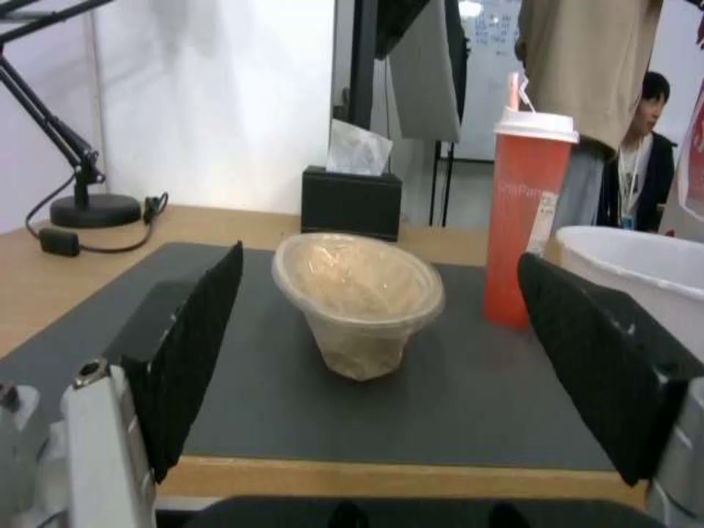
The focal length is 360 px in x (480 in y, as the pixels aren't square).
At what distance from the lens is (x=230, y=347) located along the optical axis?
346mm

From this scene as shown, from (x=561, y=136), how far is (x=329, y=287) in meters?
0.27

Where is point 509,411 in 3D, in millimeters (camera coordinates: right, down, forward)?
(136, 95, 305)

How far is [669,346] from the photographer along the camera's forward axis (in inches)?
3.09

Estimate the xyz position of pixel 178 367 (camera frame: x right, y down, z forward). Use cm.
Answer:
(-4.2, 1.9, 8.7)

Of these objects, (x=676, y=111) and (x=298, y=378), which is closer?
(x=298, y=378)

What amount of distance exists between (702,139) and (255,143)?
0.80 metres

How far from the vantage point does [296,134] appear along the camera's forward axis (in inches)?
32.98

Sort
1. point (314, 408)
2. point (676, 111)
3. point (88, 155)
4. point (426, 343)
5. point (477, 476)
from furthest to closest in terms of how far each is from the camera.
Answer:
point (676, 111) > point (88, 155) > point (426, 343) > point (314, 408) > point (477, 476)

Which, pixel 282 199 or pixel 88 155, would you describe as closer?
pixel 88 155

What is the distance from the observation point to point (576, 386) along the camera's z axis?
0.320ft

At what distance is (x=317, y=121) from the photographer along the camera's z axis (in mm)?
833

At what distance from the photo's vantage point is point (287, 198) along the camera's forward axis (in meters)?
0.87

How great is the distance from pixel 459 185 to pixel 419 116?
108.0 cm

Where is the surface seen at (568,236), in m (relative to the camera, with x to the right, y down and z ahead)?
(0.265, -0.025, 0.431)

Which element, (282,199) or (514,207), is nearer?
(514,207)

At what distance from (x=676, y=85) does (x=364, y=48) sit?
320.5 cm

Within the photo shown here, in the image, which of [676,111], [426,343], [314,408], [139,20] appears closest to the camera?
[314,408]

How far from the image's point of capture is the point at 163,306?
89 millimetres

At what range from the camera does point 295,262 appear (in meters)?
0.37

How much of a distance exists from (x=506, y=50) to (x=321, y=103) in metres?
2.47

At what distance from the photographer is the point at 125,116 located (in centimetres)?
82.3

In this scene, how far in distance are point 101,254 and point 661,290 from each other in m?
0.67
